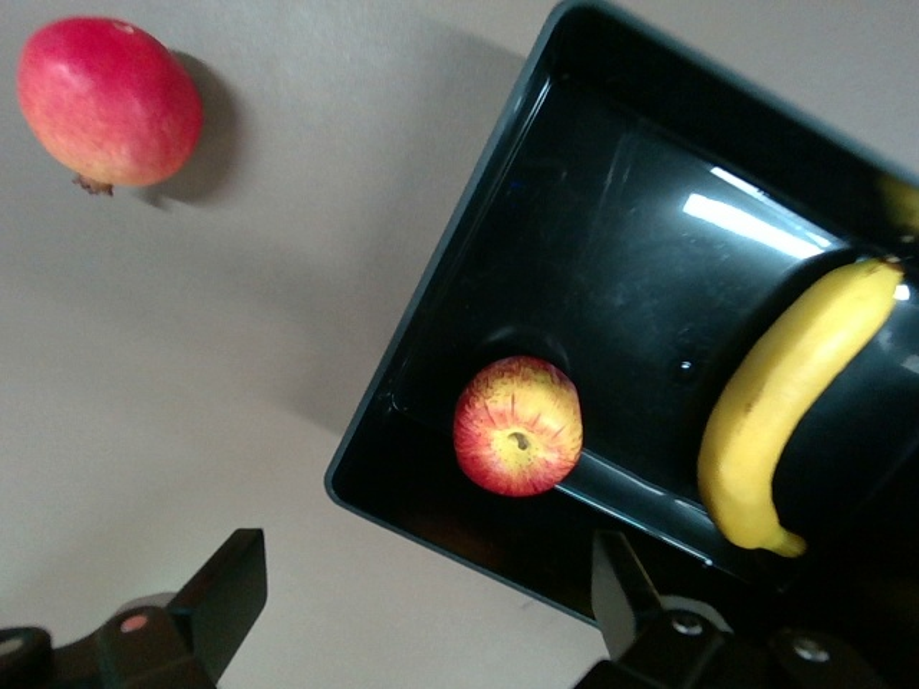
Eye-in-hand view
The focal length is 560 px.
Query: Tell me whether the jaws would still fall short of the apple once pushed 270 millimetres along their axis.
Result: No
Query: How far forward is the banana, measured from the fingertips along where the gripper points?
Result: Approx. 141 millimetres
Query: What translation, sideways and vertical only, points the jaws at the banana?
Result: 186 millimetres to the right; 6 millimetres up
Query: Is the apple on the gripper's line, within 20 millimetres?
Result: No
